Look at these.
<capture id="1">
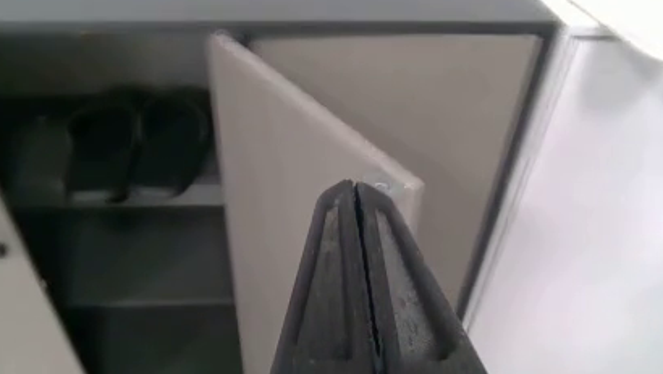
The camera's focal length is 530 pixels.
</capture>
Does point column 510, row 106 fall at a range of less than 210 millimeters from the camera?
Nope
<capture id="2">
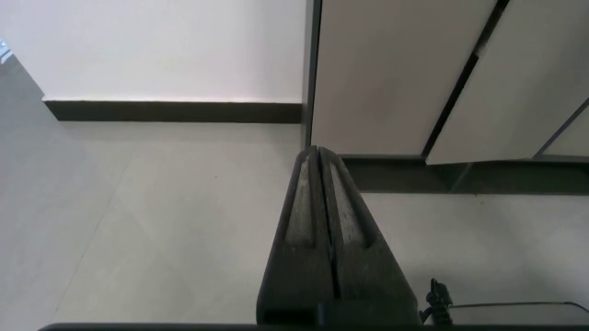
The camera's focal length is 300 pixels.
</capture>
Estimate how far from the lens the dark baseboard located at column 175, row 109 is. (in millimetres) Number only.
743
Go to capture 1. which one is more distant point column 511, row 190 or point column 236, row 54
point column 511, row 190
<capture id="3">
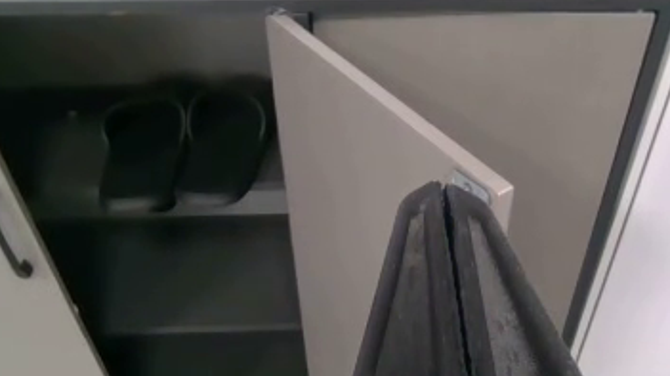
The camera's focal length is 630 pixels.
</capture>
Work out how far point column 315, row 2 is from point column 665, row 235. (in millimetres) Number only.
326
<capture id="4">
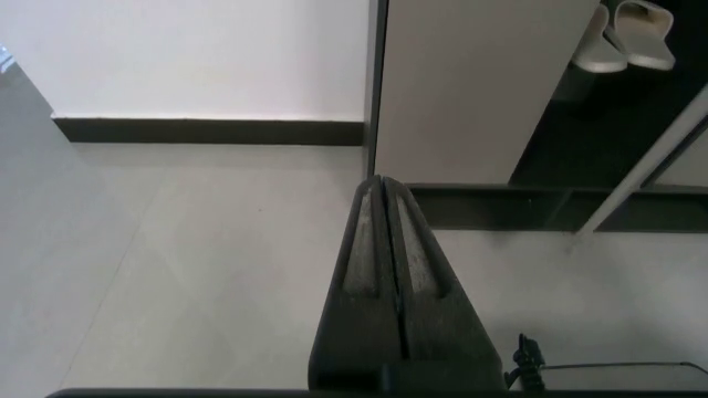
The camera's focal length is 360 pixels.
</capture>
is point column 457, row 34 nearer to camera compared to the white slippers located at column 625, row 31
Yep
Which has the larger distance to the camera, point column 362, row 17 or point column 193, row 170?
point column 193, row 170
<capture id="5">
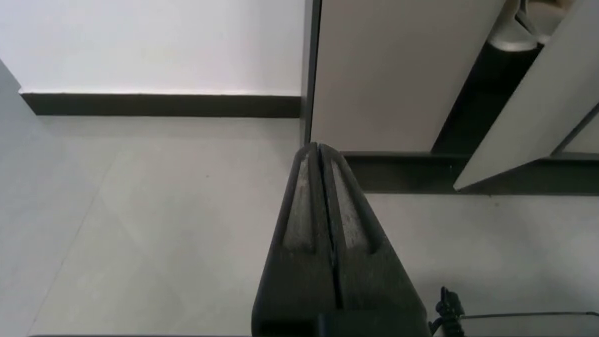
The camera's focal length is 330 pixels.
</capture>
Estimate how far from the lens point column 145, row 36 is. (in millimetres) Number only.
619
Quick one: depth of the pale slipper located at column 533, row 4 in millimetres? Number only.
508
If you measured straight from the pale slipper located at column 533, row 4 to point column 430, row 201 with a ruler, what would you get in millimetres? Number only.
368
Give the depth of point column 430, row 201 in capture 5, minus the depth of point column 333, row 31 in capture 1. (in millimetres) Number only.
292
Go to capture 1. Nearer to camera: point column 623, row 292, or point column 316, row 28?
point column 316, row 28
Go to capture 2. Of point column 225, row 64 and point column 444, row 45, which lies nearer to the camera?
point column 444, row 45
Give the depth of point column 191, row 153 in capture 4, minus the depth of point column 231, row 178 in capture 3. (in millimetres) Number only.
228
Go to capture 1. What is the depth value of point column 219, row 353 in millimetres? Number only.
769
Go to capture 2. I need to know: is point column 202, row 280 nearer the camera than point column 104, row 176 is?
Yep
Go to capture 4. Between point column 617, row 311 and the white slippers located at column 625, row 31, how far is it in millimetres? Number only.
420
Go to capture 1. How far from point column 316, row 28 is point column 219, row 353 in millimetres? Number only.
563
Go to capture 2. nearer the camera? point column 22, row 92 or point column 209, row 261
point column 209, row 261
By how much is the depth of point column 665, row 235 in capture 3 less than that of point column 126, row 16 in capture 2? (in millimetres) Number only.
100
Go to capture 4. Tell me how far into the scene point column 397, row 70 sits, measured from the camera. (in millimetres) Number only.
396
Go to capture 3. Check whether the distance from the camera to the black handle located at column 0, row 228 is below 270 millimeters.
Nope
